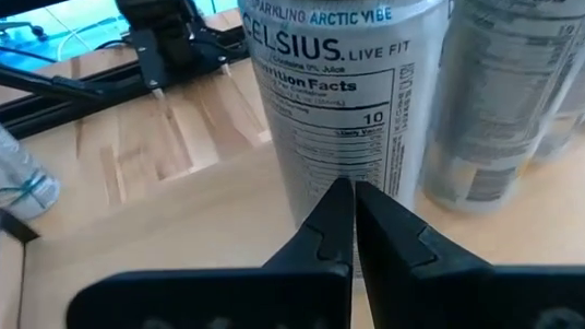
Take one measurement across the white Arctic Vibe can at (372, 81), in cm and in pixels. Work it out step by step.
Actual size: about 4.9 cm
Edge pixels: (257, 81), (436, 81)
Size in the image = 436 - 257 = 179 px
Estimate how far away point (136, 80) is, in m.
0.536
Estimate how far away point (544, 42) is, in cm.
11.9
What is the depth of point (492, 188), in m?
0.183
